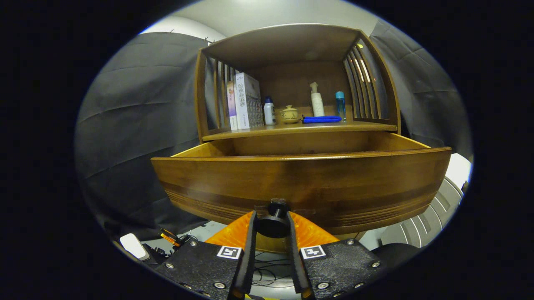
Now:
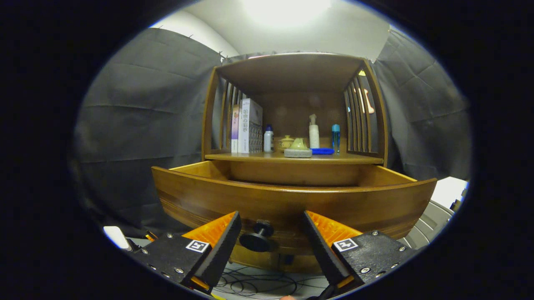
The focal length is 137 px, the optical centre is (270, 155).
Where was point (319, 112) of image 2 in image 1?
[320, 80]
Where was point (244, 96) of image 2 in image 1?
[237, 72]
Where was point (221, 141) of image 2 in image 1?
[218, 121]
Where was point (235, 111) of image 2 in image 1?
[229, 87]
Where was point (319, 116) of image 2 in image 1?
[320, 85]
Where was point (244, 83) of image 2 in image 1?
[235, 59]
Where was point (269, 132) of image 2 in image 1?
[269, 104]
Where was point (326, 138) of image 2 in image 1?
[331, 106]
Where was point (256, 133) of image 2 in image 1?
[255, 107]
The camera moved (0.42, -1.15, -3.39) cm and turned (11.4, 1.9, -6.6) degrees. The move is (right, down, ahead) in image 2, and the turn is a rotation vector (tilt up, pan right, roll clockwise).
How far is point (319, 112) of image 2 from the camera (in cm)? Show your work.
Match in image 1: (320, 80)
Lens distortion: too large to triangulate
Depth ~ 64.9 cm
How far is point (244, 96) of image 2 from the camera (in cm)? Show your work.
Match in image 1: (237, 72)
Lens distortion: too large to triangulate
Depth ~ 69.5 cm
